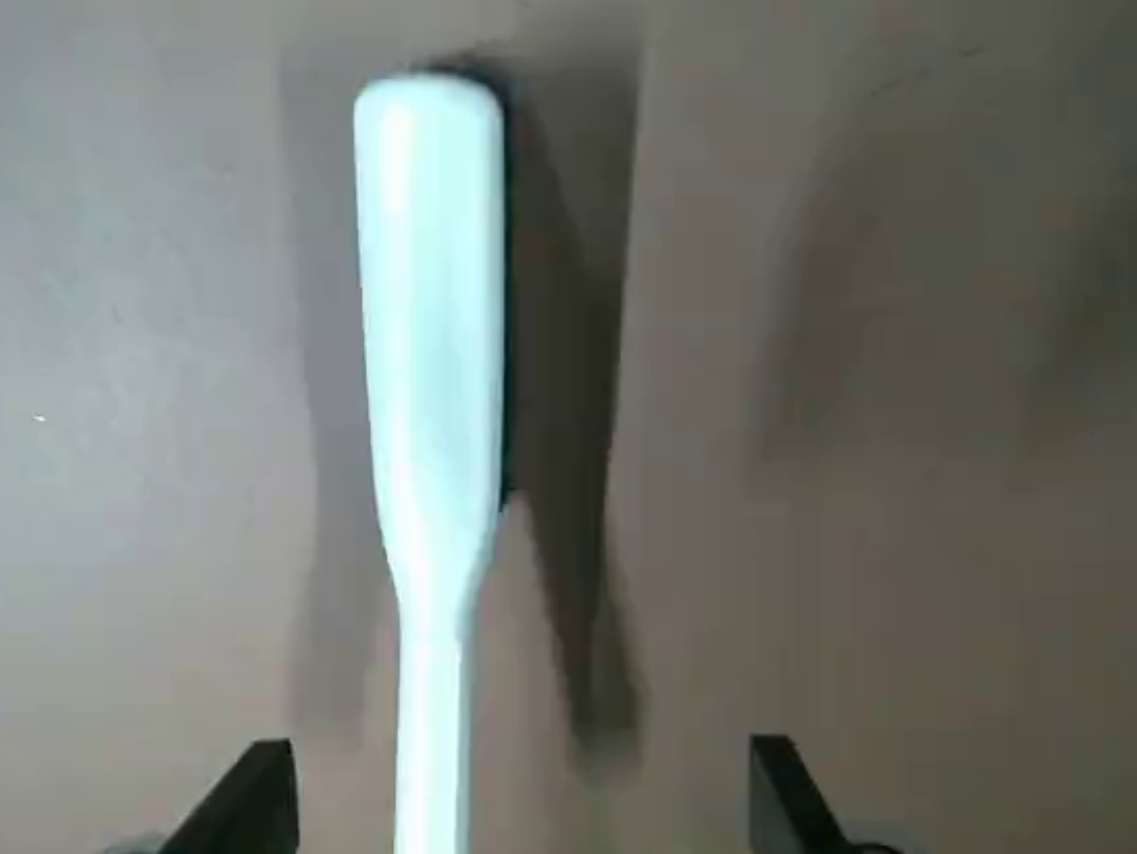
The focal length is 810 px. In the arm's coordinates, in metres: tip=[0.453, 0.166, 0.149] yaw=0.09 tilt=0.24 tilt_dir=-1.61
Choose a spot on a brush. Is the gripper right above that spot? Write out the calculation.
Brush: pixel (427, 378)
Going straight down, the gripper lands at: (562, 475)
Offset right in the image ≈ -0.035 m
Offset up in the image ≈ 0.049 m
Image right, in the arm's axes = (cos(yaw), sin(yaw)) = (cos(0.09), sin(0.09)) = (0.996, 0.090)
Image up, in the arm's axes = (-sin(yaw), cos(yaw)) = (-0.090, 0.996)
Move = offset right × image right + offset up × image up = -0.035 × (0.996, 0.090) + 0.049 × (-0.090, 0.996) = (-0.039, 0.046) m
New position = tip + move = (0.453, 0.166) + (-0.039, 0.046) = (0.414, 0.212) m
Length of the move = √((-0.039)² + 0.046²) = 0.060 m
Lined up (within 0.02 m)? 0.060 ≥ 0.02, so no
